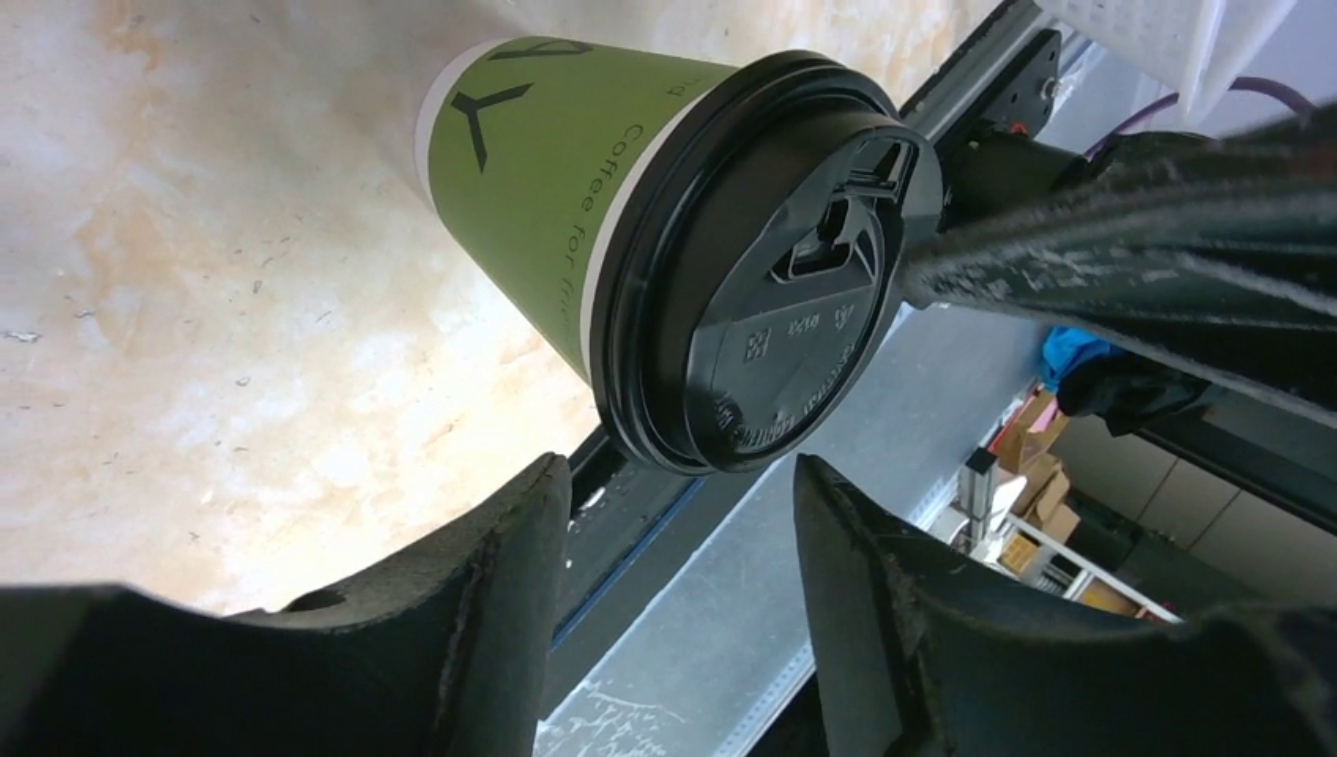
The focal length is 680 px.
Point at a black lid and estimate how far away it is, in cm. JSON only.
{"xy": [744, 308], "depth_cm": 12.4}
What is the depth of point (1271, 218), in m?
0.074
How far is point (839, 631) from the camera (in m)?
0.105
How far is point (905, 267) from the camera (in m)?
0.111
